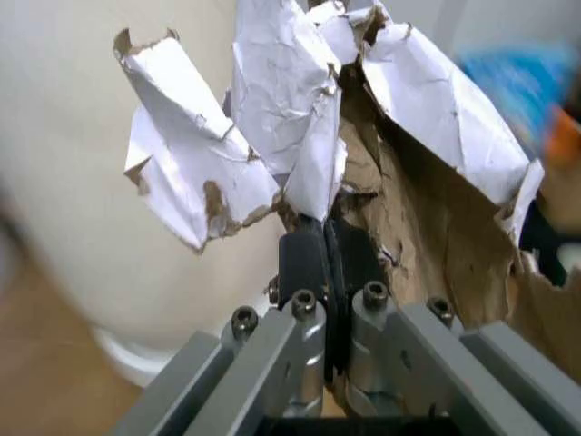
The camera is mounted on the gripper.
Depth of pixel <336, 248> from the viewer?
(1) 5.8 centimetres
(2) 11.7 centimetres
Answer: (2)
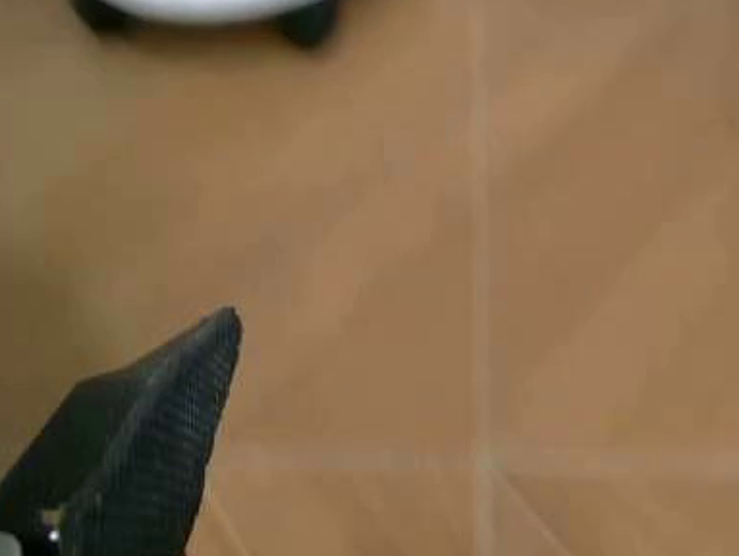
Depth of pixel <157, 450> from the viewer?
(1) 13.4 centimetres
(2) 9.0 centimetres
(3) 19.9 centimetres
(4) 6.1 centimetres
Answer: (2)
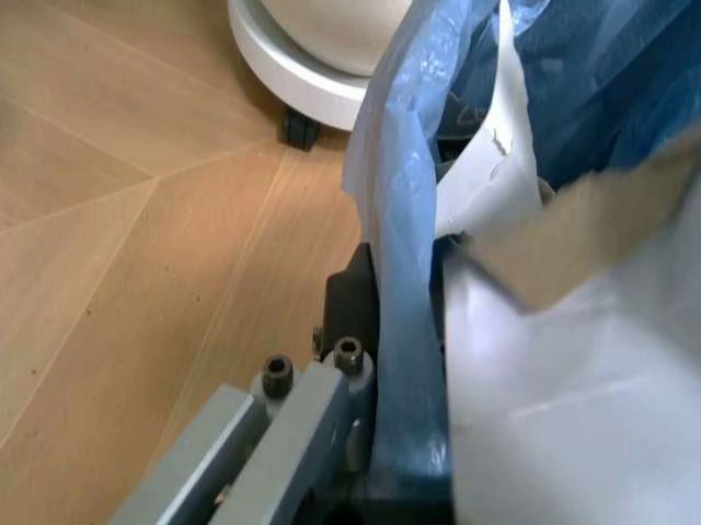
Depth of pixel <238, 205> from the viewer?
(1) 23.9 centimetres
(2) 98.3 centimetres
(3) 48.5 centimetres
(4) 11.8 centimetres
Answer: (3)
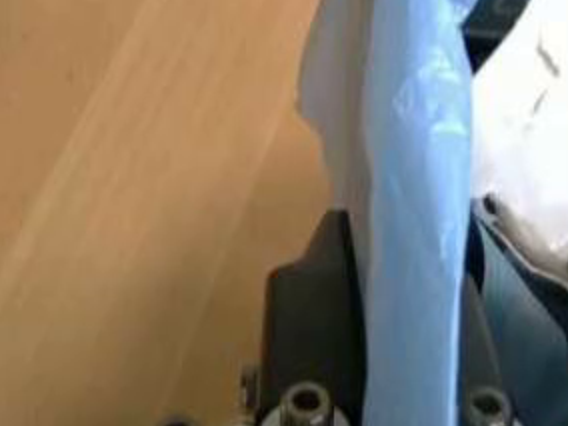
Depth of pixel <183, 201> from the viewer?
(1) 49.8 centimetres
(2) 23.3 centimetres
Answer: (1)
